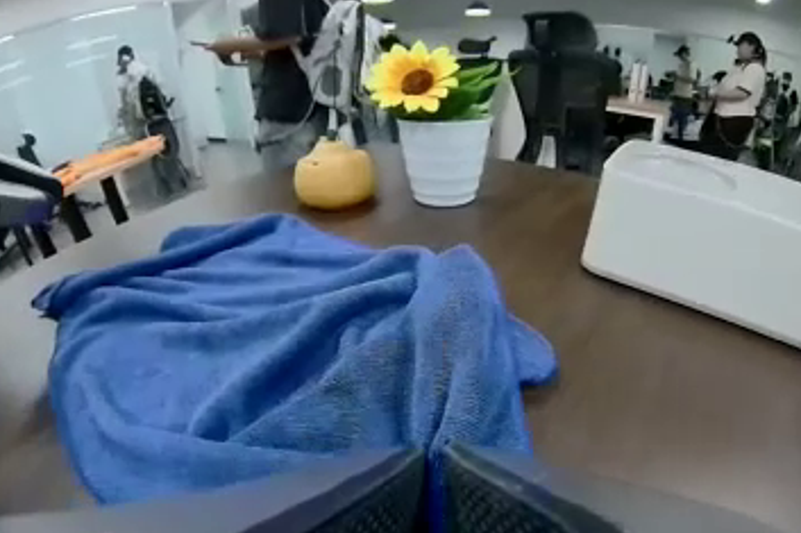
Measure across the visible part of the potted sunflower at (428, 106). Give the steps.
Real span: about 15.6 cm
Opposite edges: (411, 188), (441, 48)
Apparent span = sqrt((441 - 411)^2 + (188 - 48)^2) = 143 px
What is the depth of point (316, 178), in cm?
36.8
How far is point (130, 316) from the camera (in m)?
0.181
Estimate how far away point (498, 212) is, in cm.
38.2
